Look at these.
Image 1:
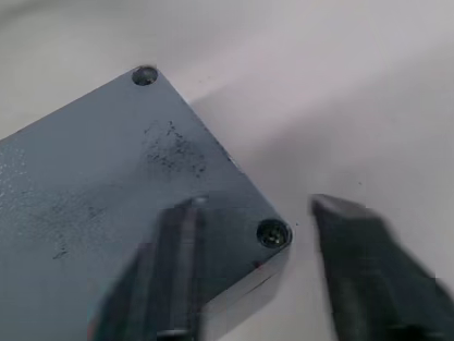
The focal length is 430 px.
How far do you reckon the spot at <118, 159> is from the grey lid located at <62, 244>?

approx. 0.027 m

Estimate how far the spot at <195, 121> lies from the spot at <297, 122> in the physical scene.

approx. 0.077 m

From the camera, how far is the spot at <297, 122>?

approx. 0.190 m

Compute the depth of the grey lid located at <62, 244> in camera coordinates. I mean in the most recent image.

approx. 0.107 m

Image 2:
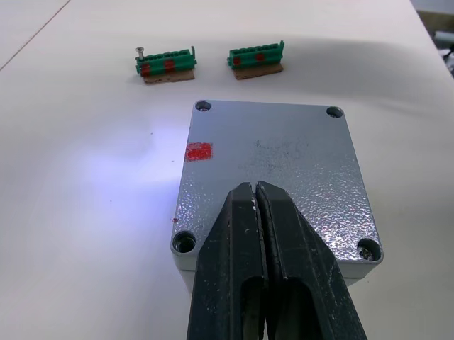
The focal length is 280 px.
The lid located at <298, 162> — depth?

approx. 0.114 m

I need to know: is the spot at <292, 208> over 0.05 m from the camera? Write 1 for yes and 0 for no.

1

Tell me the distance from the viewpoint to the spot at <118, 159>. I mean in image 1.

approx. 0.117 m

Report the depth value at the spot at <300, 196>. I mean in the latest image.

approx. 0.104 m

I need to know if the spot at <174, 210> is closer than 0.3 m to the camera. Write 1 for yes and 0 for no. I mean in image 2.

1

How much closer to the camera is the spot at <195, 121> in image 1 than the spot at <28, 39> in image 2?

0.108 m

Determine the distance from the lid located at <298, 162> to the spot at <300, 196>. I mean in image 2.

approx. 0.016 m

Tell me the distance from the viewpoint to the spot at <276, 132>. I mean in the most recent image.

approx. 0.123 m

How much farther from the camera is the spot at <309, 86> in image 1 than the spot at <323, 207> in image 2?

0.100 m

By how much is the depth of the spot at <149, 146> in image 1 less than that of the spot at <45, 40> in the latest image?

0.113 m

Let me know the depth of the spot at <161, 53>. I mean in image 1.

approx. 0.214 m

